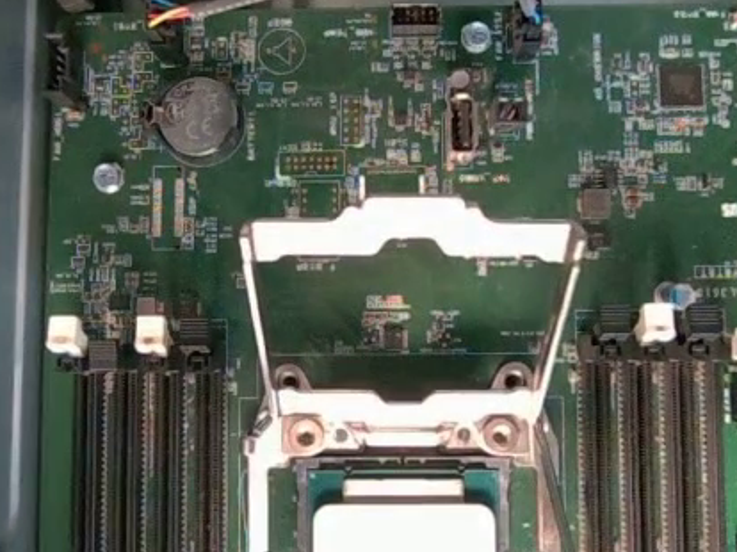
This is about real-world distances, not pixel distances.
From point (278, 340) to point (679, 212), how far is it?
105 mm

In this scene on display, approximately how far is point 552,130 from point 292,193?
6.8cm

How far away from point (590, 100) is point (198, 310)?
112mm

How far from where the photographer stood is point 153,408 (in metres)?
0.172

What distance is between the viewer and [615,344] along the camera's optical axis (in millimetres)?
162

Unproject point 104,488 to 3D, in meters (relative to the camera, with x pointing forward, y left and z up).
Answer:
(0.172, 0.065, -0.052)

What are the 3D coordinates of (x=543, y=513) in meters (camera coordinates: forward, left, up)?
(0.170, -0.043, -0.058)

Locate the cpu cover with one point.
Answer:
(410,227)

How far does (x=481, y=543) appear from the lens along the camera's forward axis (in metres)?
0.162

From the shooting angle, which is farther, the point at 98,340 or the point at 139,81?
the point at 139,81

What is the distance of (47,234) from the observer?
18.0 cm

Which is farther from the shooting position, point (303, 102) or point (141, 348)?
point (303, 102)

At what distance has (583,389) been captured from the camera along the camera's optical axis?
0.563 ft

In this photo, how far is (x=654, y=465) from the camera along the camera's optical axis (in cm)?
16.9

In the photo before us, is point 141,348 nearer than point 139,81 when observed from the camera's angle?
Yes

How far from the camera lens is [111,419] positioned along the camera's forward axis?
17.2 centimetres

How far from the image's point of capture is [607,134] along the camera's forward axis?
0.586 feet

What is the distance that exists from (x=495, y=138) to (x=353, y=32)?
0.046 metres

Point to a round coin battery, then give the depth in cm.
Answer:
(196, 116), 17.5 cm
